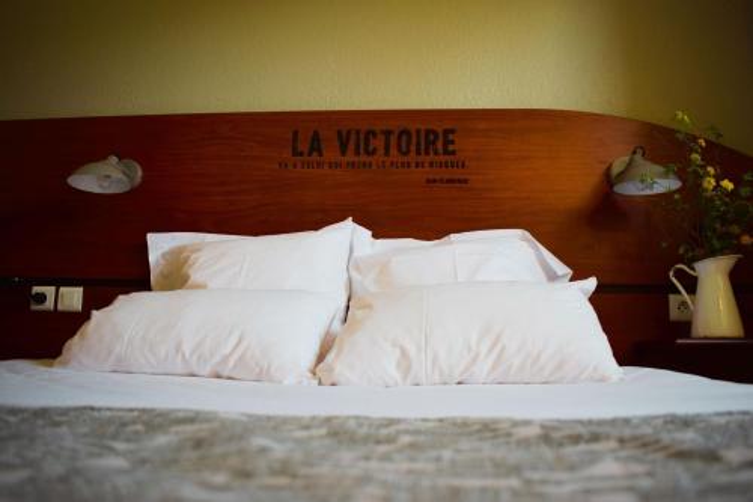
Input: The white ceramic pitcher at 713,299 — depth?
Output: 5.5 ft.
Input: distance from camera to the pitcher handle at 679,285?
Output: 5.9 ft.
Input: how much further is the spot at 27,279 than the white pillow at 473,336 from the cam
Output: 2.2 ft.
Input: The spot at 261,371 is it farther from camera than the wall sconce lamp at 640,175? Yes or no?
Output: No.
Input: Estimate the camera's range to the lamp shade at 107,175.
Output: 6.1 ft.
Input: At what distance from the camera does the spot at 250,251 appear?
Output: 5.7 ft.
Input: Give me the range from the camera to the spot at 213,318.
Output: 4.6 ft.
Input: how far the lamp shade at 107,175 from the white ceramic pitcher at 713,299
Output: 6.1 ft.
